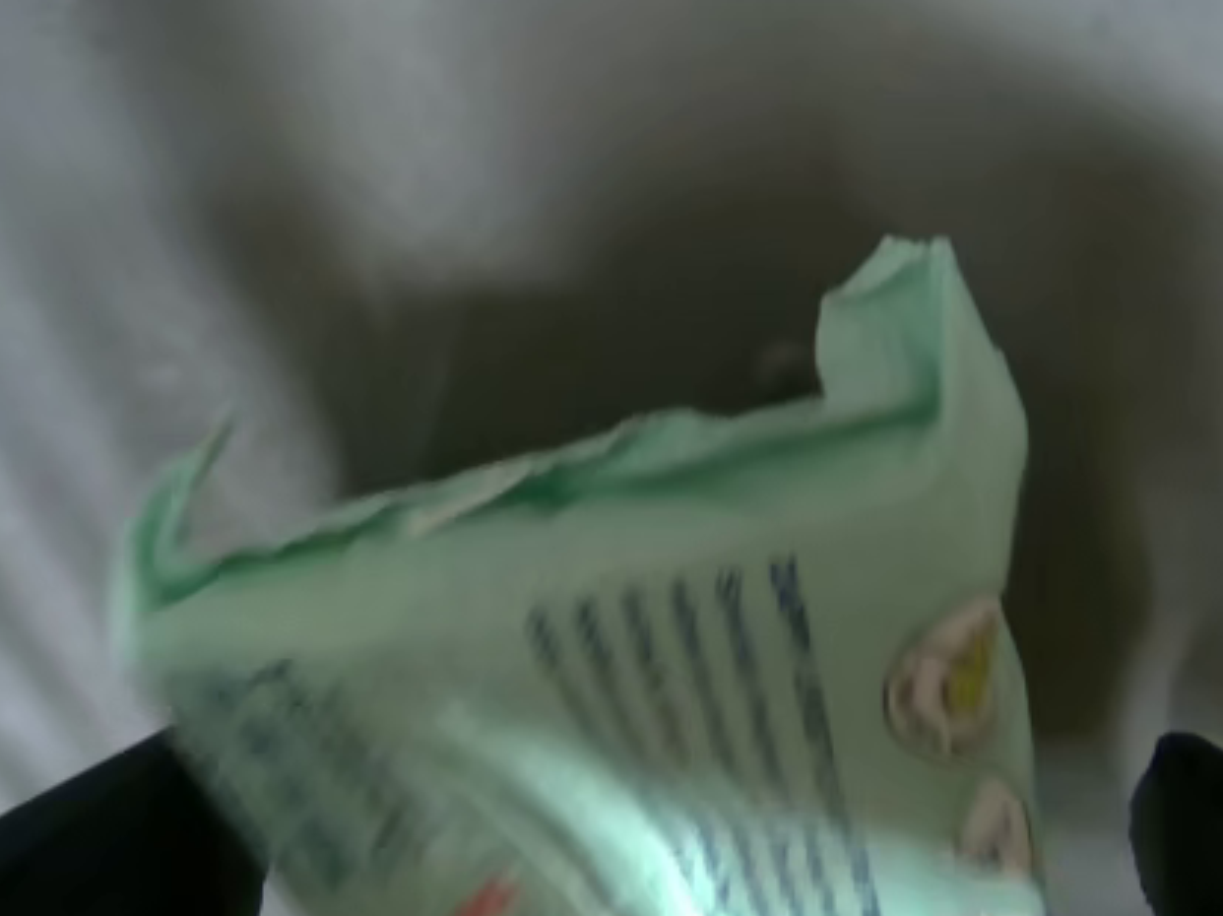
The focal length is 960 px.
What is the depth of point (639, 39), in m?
0.083
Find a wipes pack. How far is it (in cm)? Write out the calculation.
Position in the image: (595, 704)
Endpoints: (119, 638), (996, 601)
Size in the image = sqrt((996 - 119)**2 + (638 - 601)**2) = 878 px
Physical size ~ 6.7 cm
Depth = focal length * physical size / size in the image = 960 * 6.7 / 878 = 7.3 cm
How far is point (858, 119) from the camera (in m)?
0.084
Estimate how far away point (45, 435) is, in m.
0.103
